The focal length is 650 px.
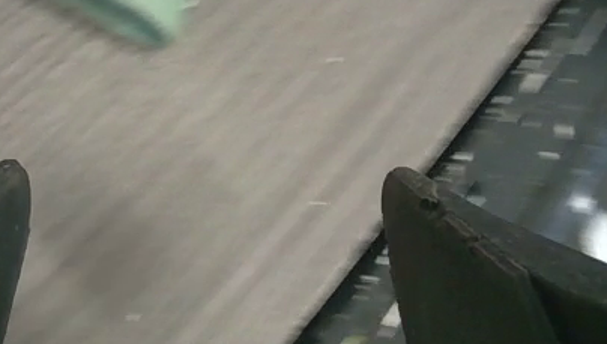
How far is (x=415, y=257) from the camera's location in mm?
130

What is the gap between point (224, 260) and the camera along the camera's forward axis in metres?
0.212

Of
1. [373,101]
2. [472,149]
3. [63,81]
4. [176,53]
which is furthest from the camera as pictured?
[472,149]

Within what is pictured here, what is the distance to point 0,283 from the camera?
0.408 feet

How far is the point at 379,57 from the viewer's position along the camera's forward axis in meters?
0.252

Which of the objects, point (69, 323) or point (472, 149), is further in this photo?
point (472, 149)

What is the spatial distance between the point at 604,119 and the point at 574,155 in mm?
30

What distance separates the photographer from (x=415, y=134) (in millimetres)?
261

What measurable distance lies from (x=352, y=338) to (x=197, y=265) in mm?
67

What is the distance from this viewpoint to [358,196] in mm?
244

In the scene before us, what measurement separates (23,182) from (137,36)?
0.071 metres

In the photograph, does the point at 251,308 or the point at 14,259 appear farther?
the point at 251,308

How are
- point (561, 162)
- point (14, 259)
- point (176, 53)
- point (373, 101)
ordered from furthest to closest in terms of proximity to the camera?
point (561, 162) > point (373, 101) > point (176, 53) > point (14, 259)

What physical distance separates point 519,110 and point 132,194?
18.0 centimetres

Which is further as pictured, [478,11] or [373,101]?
[478,11]

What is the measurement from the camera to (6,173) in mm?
132

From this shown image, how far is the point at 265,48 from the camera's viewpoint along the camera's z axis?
0.223m

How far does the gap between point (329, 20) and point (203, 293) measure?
10.8cm

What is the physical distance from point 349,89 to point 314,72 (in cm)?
1.6

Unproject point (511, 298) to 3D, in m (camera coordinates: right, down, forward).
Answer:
(0.027, 0.016, 0.091)

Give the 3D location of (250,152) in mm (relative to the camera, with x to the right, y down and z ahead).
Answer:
(-18, -7, 218)

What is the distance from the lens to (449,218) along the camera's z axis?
0.372 ft

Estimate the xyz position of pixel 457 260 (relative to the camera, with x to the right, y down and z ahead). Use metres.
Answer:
(0.024, 0.014, 0.108)
